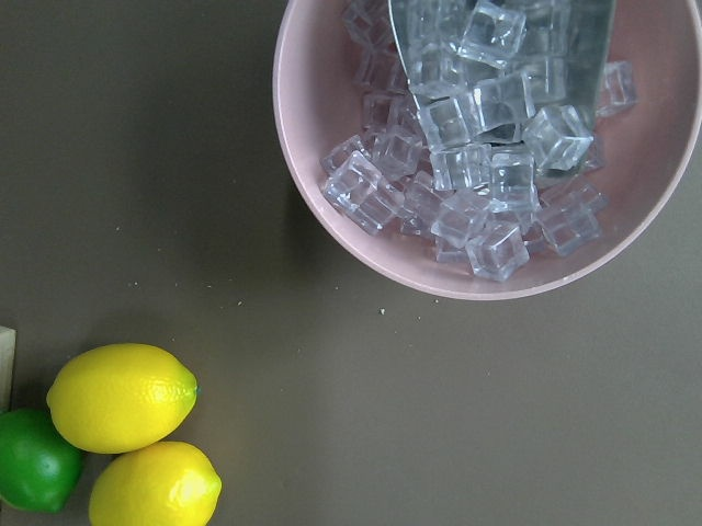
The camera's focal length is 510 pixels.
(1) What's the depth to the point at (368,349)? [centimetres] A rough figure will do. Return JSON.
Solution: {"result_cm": 35}
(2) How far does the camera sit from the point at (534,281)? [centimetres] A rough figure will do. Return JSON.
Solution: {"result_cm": 25}
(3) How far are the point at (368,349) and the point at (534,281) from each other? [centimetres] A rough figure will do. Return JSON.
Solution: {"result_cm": 14}
